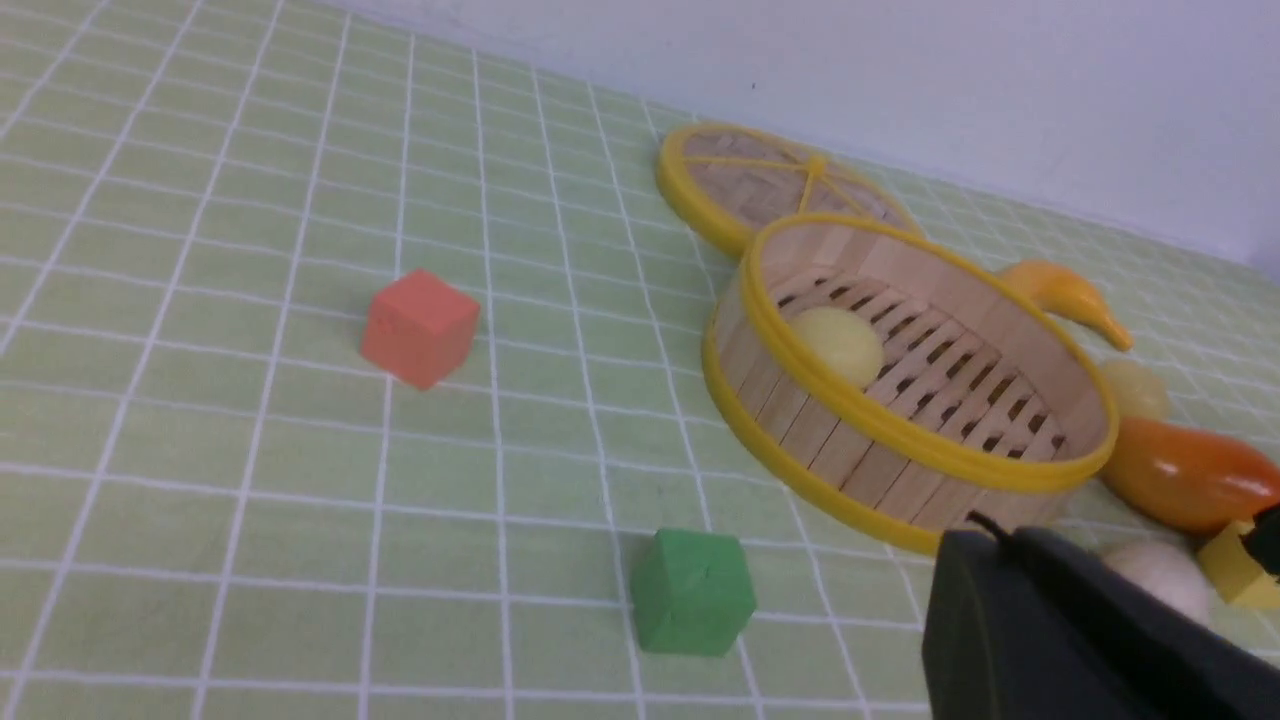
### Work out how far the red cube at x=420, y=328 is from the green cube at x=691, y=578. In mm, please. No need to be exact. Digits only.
160

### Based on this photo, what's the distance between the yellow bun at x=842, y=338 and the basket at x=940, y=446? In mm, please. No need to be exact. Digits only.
77

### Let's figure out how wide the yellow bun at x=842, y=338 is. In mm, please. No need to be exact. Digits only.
48

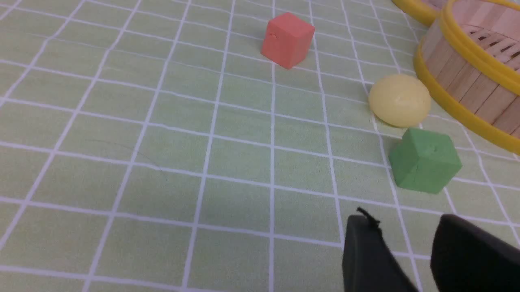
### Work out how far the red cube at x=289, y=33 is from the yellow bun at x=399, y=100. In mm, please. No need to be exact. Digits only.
117

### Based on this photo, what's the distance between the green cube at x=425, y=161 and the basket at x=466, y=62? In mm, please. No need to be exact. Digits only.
148

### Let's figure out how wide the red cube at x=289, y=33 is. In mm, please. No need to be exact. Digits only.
48

